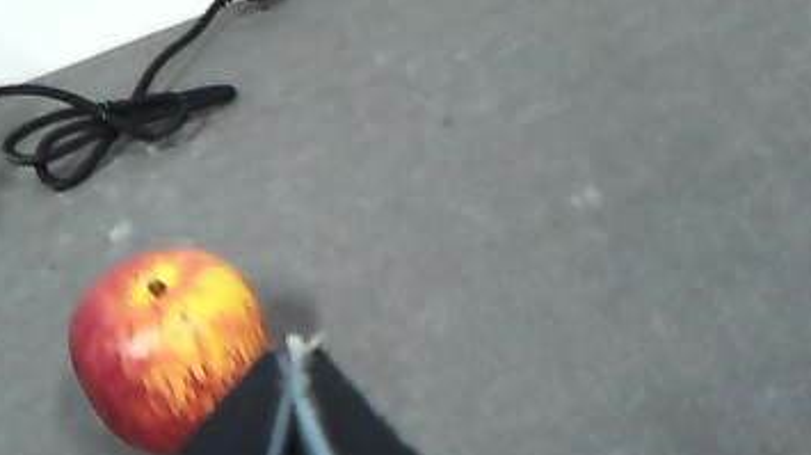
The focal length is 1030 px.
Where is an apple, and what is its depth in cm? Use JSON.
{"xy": [161, 346], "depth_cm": 36.7}
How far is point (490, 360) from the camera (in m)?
0.381
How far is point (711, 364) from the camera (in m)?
0.343
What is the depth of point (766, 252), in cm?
37.4
